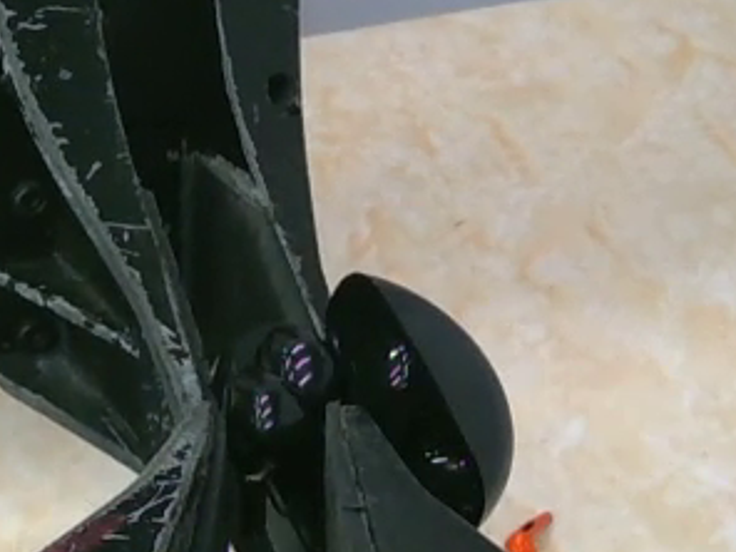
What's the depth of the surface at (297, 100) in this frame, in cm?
19.6

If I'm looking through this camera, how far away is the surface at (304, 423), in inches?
6.0

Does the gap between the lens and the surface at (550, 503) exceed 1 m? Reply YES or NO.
NO.

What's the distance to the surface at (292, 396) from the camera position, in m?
0.153

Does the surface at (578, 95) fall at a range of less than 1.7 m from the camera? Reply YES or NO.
YES.

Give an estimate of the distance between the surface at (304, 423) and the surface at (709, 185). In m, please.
0.542

